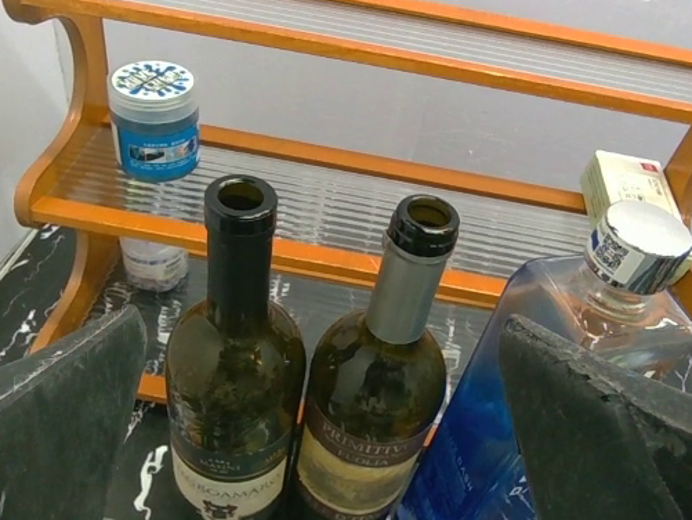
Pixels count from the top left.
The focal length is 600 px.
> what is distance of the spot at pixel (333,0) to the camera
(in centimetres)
approximately 40.7 cm
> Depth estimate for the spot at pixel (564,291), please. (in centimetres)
approximately 24.8 cm
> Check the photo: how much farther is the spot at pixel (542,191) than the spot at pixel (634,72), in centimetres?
approximately 11.2 cm
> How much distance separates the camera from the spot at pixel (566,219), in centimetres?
approximately 49.9 cm
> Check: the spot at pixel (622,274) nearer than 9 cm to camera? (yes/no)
no
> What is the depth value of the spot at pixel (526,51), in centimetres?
approximately 39.6 cm
